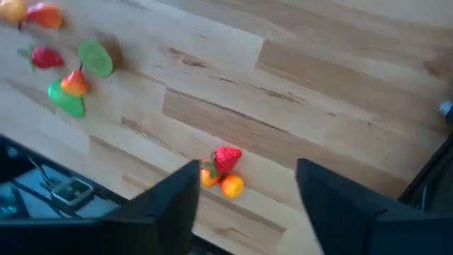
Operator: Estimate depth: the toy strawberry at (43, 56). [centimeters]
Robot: 31.2 cm
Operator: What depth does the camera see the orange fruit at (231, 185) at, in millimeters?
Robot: 284 mm
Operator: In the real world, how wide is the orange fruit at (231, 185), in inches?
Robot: 1.1 in
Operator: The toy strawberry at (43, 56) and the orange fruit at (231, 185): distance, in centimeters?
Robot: 31.2 cm
